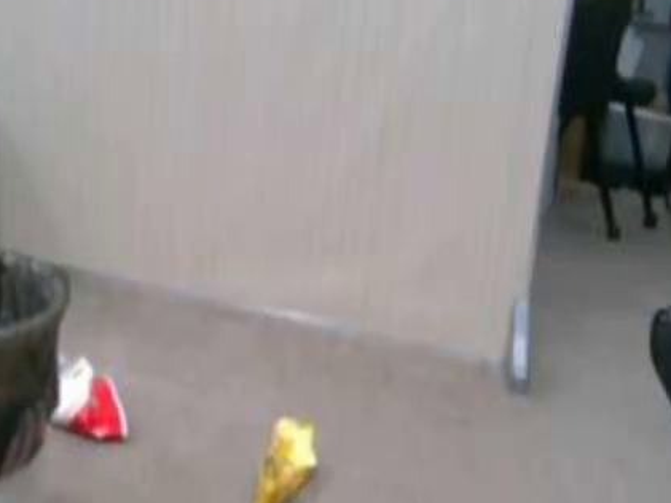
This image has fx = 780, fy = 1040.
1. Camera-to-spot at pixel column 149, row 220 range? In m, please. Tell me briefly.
1.75 m.
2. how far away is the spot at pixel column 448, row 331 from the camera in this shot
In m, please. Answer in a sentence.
It's 1.71 m away.
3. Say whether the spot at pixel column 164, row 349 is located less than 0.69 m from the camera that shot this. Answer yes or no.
no
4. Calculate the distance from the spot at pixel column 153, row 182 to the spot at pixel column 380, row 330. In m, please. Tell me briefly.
roughly 0.56 m
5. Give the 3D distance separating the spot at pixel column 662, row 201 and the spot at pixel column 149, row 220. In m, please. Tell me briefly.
Best guess: 2.92 m.
